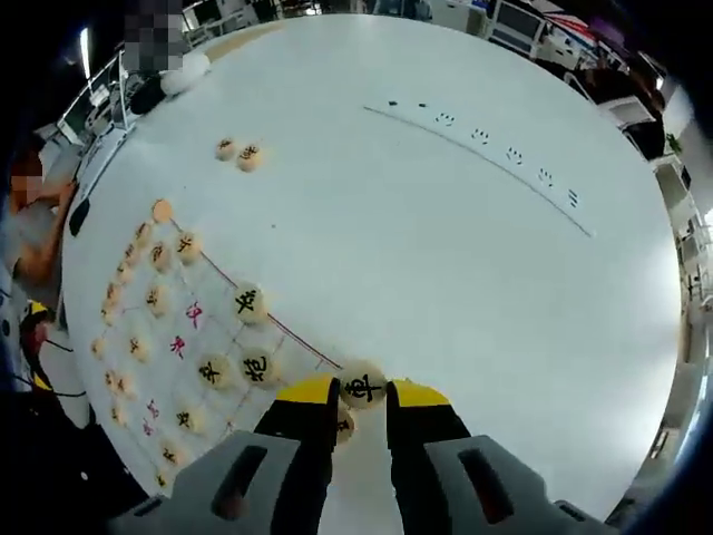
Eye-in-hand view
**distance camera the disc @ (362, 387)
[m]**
I'd say 0.108 metres.

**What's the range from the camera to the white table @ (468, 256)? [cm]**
16.1 centimetres.

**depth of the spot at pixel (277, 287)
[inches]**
Approximately 6.3 inches.

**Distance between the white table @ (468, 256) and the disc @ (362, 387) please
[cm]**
~11.7 centimetres

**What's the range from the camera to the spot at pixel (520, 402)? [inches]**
Approximately 4.9 inches.

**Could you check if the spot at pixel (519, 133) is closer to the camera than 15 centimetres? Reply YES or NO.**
NO.

